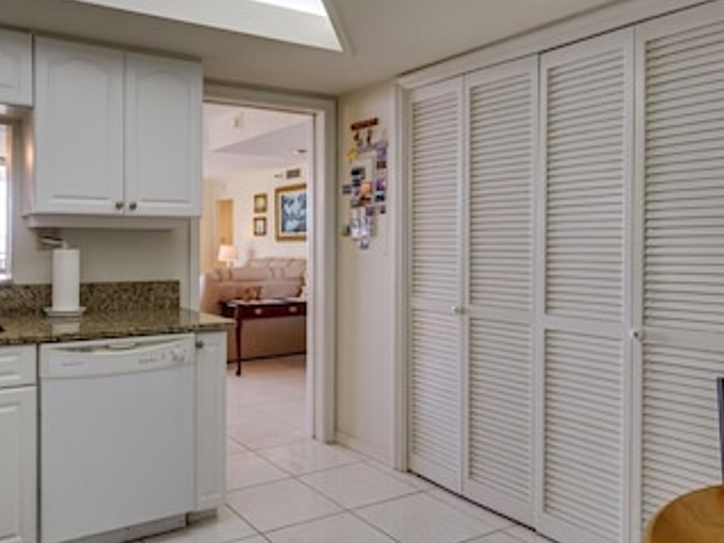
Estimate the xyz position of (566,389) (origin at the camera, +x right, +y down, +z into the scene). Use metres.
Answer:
(0.81, 0.48, 2.69)

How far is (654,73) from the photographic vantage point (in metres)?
2.38

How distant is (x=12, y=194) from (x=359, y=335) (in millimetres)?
2080

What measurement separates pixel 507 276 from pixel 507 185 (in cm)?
41

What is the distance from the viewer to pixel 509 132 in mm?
2849

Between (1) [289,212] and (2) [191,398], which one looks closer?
(2) [191,398]

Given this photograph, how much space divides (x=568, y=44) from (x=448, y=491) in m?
2.16

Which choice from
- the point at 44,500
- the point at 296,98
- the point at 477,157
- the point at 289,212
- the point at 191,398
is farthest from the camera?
the point at 289,212

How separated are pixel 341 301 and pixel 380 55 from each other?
1504 millimetres

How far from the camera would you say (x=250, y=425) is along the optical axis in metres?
4.08

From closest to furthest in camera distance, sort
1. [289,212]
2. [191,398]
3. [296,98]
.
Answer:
[191,398]
[296,98]
[289,212]

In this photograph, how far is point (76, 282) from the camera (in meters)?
2.59

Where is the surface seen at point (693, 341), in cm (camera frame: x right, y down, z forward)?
(111, 23, 232)

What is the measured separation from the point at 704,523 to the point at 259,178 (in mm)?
8666

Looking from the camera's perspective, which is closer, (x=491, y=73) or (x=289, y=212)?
(x=491, y=73)

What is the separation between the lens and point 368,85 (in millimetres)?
3490

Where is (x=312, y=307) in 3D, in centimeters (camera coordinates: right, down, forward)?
(-35, 22, 380)

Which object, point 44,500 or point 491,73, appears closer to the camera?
point 44,500

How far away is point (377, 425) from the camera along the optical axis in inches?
140

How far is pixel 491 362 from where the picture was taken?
2.97 meters

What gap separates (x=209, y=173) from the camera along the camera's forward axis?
8.72 metres

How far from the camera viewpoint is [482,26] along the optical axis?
2619 mm

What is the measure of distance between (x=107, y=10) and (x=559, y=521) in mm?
2749
